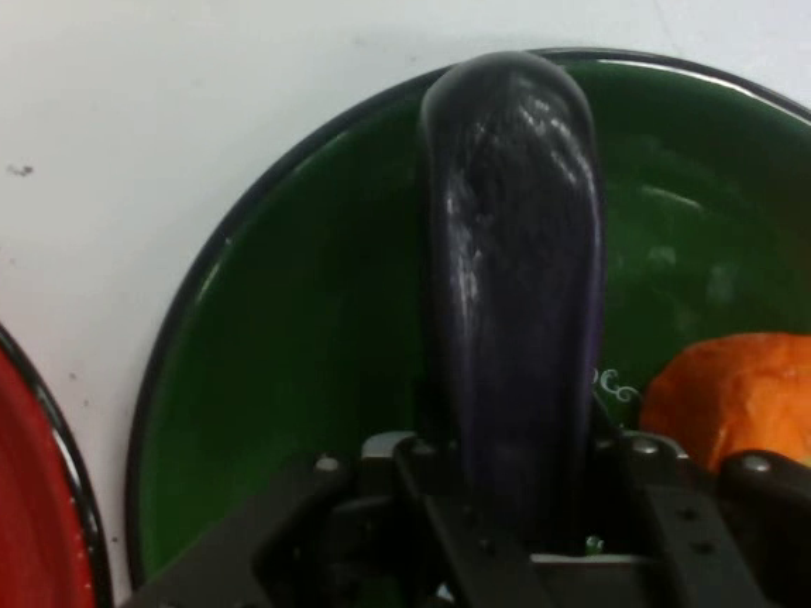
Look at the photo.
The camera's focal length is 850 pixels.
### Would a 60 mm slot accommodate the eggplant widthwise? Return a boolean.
true

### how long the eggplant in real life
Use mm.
89

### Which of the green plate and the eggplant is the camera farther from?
green plate

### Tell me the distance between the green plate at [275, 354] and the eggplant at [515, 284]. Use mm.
101

